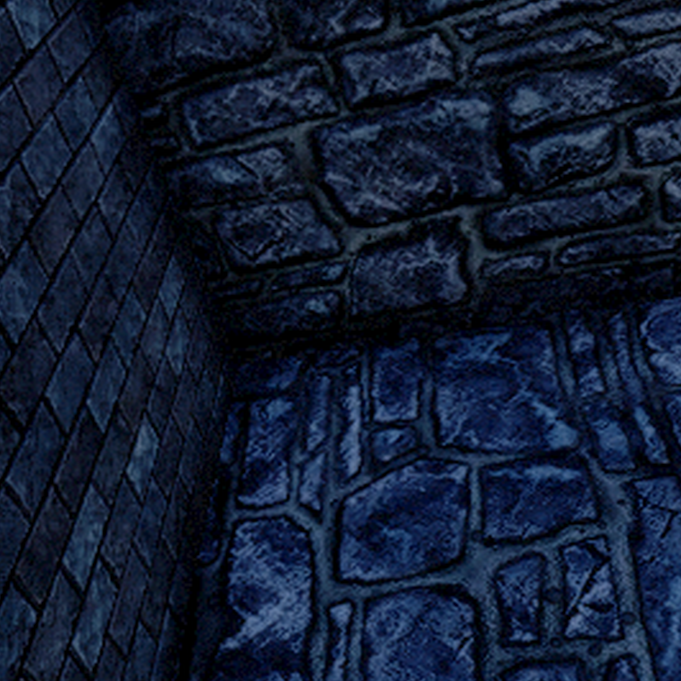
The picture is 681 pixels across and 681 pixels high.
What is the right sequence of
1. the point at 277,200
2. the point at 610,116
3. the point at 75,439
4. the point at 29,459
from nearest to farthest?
the point at 29,459, the point at 75,439, the point at 610,116, the point at 277,200

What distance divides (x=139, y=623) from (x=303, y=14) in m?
2.54

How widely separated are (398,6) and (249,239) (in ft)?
4.16

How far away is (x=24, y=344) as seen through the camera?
2.46 metres

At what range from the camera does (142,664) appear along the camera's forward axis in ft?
9.36

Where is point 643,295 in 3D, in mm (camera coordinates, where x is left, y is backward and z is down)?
(-1470, -4319, -194)

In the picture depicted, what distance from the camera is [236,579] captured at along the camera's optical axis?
135 inches

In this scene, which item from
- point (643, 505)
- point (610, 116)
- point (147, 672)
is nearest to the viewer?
point (147, 672)

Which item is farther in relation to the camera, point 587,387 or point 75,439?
point 587,387

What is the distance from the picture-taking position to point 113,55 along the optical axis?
360cm

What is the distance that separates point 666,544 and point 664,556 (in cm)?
6

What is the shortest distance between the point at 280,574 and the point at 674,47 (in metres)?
2.68

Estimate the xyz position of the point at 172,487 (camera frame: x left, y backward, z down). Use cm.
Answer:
(73, -342, 64)

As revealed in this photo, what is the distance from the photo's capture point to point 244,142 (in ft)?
12.7

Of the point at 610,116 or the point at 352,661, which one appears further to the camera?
the point at 610,116

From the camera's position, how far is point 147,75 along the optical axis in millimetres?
3691

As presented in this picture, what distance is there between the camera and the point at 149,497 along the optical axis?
10.4 ft

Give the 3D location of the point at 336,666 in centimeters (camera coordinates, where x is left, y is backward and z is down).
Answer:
(2, -299, 123)

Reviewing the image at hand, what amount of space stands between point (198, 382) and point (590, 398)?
1814mm

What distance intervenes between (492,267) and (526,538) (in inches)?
58.3

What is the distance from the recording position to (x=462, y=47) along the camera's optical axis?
3613 millimetres

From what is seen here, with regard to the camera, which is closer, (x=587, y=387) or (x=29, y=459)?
(x=29, y=459)

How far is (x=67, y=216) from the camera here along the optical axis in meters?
2.90
